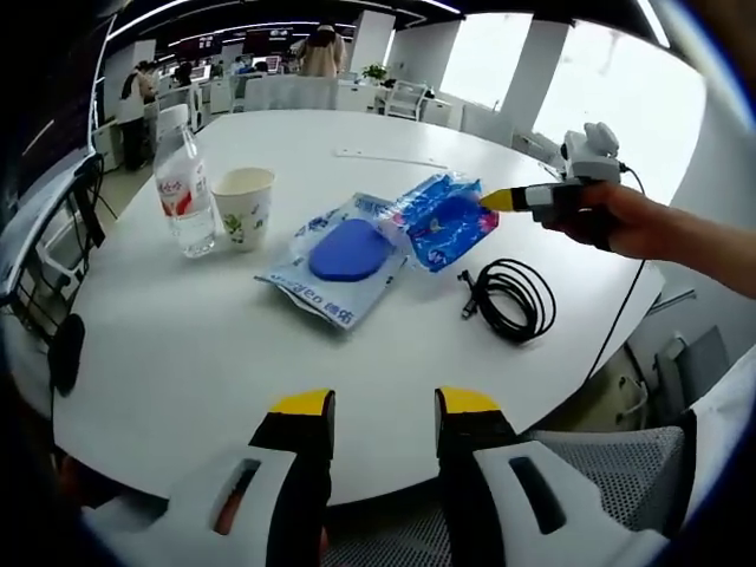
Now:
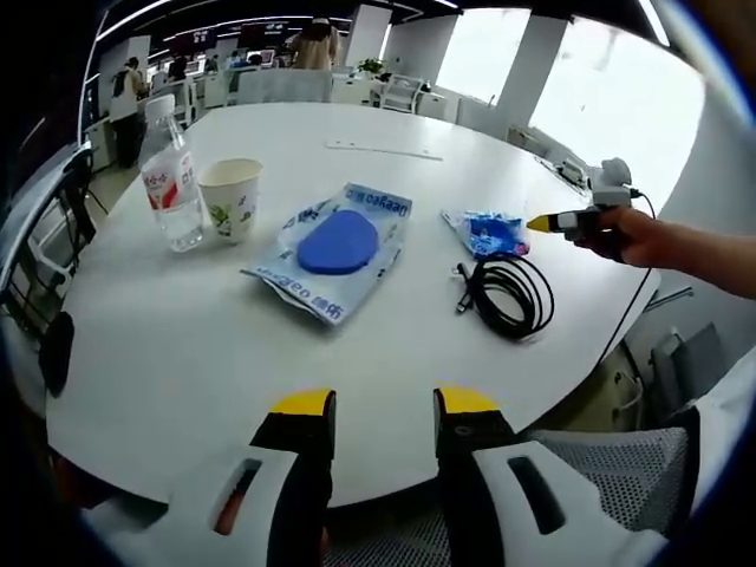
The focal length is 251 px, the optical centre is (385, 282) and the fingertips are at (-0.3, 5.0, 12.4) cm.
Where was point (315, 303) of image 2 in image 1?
[327, 308]
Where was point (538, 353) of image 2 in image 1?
[539, 357]
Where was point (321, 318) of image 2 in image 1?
[333, 323]
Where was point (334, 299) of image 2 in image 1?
[345, 305]
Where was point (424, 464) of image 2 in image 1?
[425, 464]
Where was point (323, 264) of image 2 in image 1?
[333, 271]
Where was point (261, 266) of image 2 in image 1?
[275, 273]
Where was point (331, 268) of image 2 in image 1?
[341, 275]
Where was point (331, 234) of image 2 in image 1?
[340, 242]
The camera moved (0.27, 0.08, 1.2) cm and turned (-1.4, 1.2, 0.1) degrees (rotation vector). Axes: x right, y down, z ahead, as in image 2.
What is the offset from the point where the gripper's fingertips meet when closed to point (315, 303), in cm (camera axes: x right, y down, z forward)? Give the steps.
In image 1: (327, 308)
Lens distortion: small
With the camera's turn undone = (327, 308) rotated by (1.4, -1.2, -0.1) degrees = (322, 302)
Parallax in x = 322 - 315 = 7 px, too small to triangulate
Depth by eye: about 20.3 cm
Right of the camera = (x - centre x) * depth / focal length = (315 - 385) * 20.3 / 251 = -5.7 cm
Down from the camera = (y - centre y) * depth / focal length = (303 - 282) * 20.3 / 251 = 1.7 cm
Offset = (right, down, depth) - fingertips = (-5.7, 1.7, 20.3) - (-0.3, 5.0, 12.4) = (-5.4, -3.3, 7.9) cm
Would closing now pinch that exact spot? no
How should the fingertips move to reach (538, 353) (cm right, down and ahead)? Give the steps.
In image 1: (539, 357)
Lens distortion: too large to triangulate
Depth by eye: about 24.0 cm
Right of the camera: about 17.5 cm
Down from the camera: about 8.2 cm
Offset = (right, down, depth) - fingertips = (17.5, 8.2, 24.0) - (-0.3, 5.0, 12.4) = (17.8, 3.2, 11.6) cm
Would closing now pinch that exact spot? no
